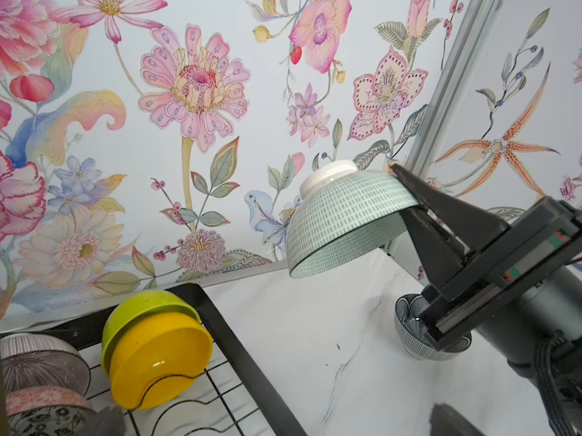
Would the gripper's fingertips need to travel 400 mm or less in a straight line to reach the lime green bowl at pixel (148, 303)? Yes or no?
yes
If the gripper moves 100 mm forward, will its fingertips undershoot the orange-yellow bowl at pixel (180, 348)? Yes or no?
yes
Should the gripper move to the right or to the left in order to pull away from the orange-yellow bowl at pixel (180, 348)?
right
